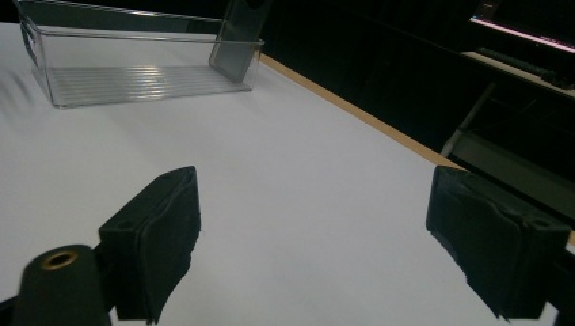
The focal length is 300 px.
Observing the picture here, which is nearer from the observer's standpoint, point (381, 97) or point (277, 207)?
point (277, 207)

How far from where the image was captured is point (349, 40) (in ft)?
4.84

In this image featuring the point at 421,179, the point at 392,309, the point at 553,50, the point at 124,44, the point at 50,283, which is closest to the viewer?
the point at 50,283

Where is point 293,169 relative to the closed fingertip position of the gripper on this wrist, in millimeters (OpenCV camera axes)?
(-1, -3, 201)

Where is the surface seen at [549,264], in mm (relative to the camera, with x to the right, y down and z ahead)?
(57, 22, 63)

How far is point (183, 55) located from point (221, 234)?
0.24 meters

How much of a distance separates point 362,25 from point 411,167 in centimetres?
94.0

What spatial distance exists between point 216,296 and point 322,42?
60.98 inches

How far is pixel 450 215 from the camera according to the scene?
8.5 centimetres

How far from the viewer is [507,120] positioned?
5.172ft

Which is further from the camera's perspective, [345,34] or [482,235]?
[345,34]

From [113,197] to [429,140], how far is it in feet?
5.80

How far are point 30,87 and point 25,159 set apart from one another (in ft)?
0.41

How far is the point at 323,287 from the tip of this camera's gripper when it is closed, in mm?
124

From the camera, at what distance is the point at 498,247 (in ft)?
0.23

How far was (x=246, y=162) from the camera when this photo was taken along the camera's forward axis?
30.0 cm

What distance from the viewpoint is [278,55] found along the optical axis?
5.397 ft

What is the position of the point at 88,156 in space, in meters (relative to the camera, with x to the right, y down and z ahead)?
(-0.165, -0.006, 0.244)

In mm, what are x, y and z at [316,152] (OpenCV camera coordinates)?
(37, -13, 355)

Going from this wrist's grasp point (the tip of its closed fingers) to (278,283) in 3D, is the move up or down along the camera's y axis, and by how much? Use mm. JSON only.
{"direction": "down", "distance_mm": 73}

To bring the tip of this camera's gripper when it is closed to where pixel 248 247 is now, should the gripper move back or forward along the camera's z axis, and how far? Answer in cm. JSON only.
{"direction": "forward", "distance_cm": 10.4}

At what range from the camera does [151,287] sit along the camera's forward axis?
0.07m

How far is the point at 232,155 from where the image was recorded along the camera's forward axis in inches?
11.97

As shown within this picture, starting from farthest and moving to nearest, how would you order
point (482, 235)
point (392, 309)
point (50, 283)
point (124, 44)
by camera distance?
1. point (124, 44)
2. point (392, 309)
3. point (482, 235)
4. point (50, 283)

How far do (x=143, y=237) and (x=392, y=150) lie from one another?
40.4 cm

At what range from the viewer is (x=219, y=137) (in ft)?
1.06

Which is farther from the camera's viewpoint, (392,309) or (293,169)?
(293,169)
